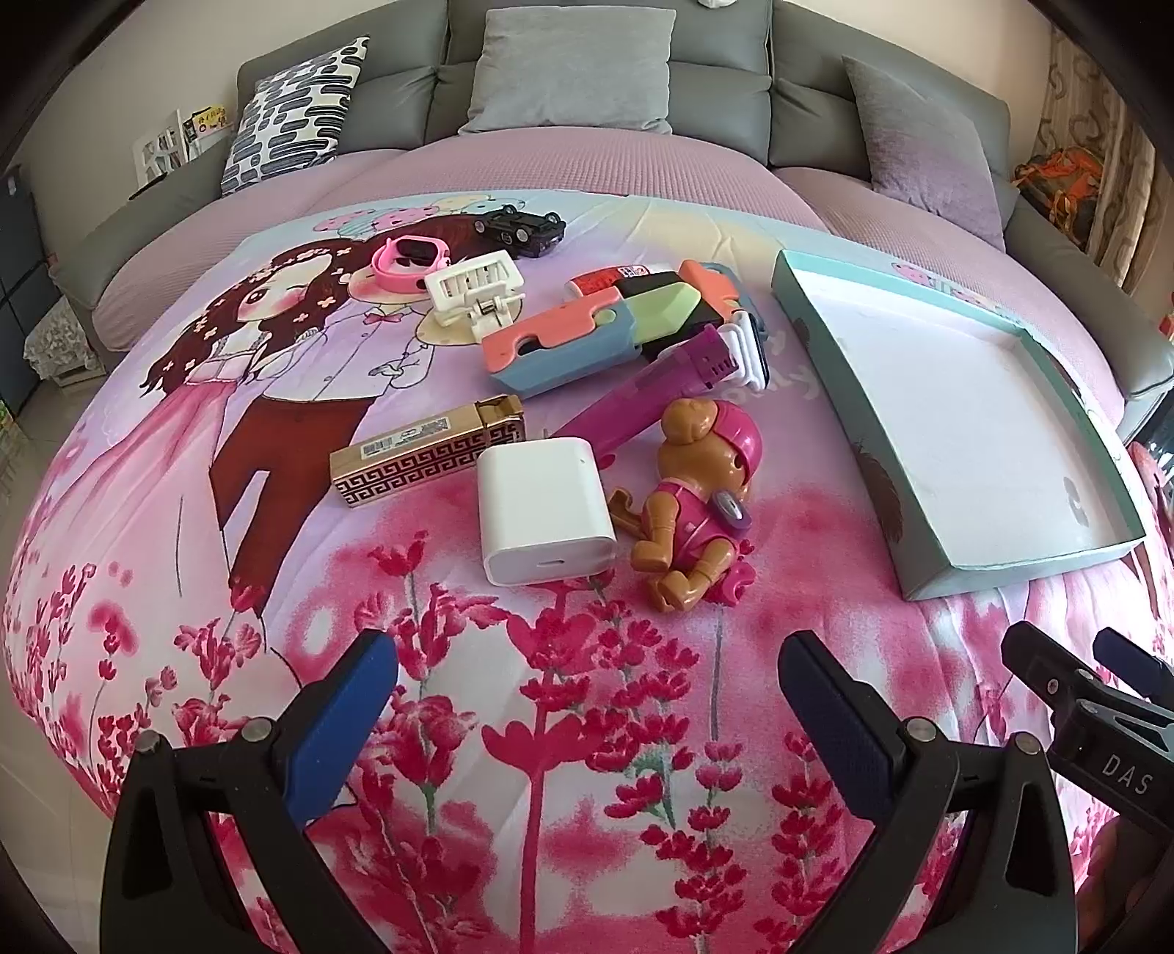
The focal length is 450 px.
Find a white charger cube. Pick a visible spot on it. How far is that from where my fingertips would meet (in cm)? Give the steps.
Where the fingertips would meet: at (584, 622), depth: about 13.1 cm
White charger cube: at (540, 492), depth: about 14.1 cm
Forward = object depth - fingertip depth = 14.1 - 13.1 = 1.0 cm
Right of the fingertips: about -1.4 cm
Down from the fingertips: about -3.9 cm
Straight-line distance = sqrt(forward^2 + right^2 + down^2) = sqrt(1.0^2 + (-1.4)^2 + (-3.9)^2) = 4.3 cm
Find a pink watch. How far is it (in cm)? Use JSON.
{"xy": [397, 256], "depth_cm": 27.7}
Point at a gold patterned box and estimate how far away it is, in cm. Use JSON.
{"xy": [438, 445], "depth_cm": 16.1}
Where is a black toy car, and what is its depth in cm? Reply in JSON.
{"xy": [523, 233], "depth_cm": 25.7}
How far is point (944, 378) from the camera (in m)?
0.22
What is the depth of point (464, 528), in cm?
15.9
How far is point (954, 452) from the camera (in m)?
0.19
